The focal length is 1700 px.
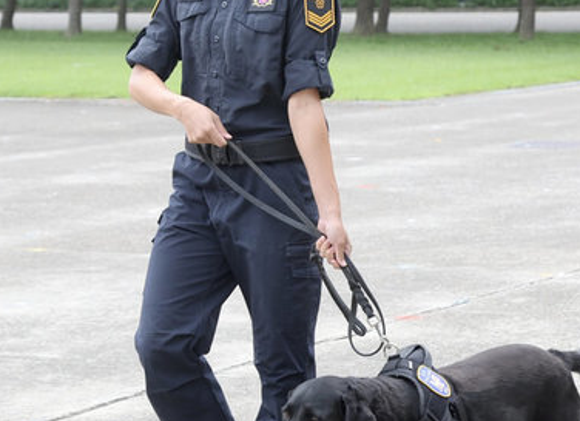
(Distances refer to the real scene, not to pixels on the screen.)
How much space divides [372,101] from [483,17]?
33159 mm

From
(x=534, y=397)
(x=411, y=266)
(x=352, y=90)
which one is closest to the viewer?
(x=534, y=397)

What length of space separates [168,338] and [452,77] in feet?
67.9

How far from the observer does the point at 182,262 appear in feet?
15.1

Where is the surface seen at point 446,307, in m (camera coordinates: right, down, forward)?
(0.76, 0.47, 8.26)

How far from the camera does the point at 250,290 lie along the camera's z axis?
14.9 feet

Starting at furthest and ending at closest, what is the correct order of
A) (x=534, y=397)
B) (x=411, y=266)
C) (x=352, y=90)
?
1. (x=352, y=90)
2. (x=411, y=266)
3. (x=534, y=397)

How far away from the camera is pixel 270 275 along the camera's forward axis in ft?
14.8

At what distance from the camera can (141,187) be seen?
13.2m

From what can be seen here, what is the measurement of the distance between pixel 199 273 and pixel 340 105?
16.1 meters

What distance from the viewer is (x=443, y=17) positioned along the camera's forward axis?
53743 mm

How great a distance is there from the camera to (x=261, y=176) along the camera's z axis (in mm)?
4493

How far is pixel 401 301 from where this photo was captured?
333 inches

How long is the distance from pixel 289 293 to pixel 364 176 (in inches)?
362

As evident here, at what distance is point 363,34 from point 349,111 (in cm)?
2071

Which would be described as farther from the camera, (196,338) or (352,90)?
(352,90)

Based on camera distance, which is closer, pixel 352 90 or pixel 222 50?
pixel 222 50

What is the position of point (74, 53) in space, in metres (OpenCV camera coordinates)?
(-4.39, -3.21, 34.47)

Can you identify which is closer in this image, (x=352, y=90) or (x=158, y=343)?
(x=158, y=343)

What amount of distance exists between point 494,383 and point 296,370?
55 centimetres

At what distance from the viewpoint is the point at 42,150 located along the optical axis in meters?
16.1

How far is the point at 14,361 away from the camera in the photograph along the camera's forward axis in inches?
286

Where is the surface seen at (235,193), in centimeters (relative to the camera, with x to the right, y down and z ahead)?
(-15, -5, 454)
